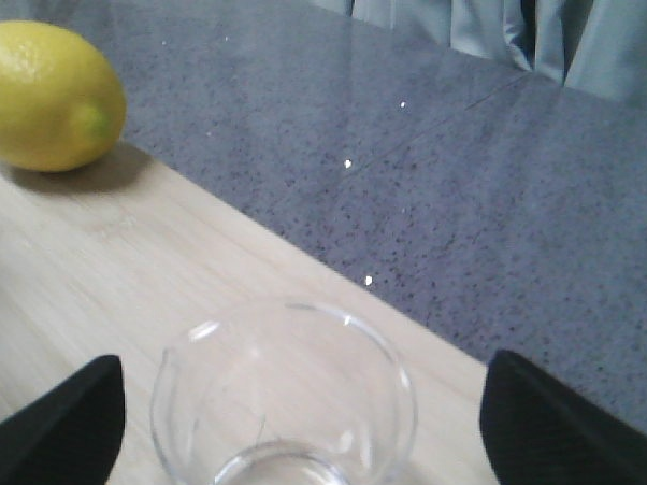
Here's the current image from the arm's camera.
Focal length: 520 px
Prompt: Give me the range from the camera to the lemon at (x=44, y=96).
A) 32.4 cm B) 21.8 cm
Response: B

Prompt: Q: Based on the wrist camera image, which vertical direction must the end effector shift to point directly at the lemon at (x=44, y=96)?
A) up B) down
Response: A

Prompt: What is the lateral distance, with direction, from the gripper tips to the lemon at (x=44, y=96)?
A) left by 10.9 cm B) right by 10.9 cm
Response: A

